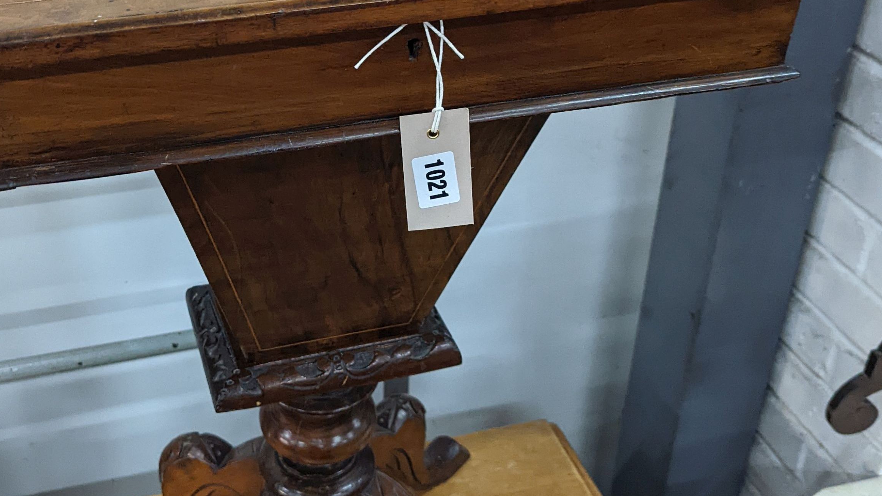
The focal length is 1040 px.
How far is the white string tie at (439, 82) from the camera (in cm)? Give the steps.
Endpoints: (359, 59), (439, 134)
Real span ~ 7.0 cm
Apparent span = sqrt((439 - 359)**2 + (134 - 59)**2) = 110 px
Distance from the camera = focal length * real span / apparent span = 1040 * 7.0 / 110 = 66.2 cm
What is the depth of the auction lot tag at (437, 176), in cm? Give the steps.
Endpoints: (432, 111), (440, 227)
Real span ~ 8.0 cm
Apparent span = sqrt((440 - 432)**2 + (227 - 111)**2) = 116 px
Distance from the camera = focal length * real span / apparent span = 1040 * 8.0 / 116 = 71.7 cm
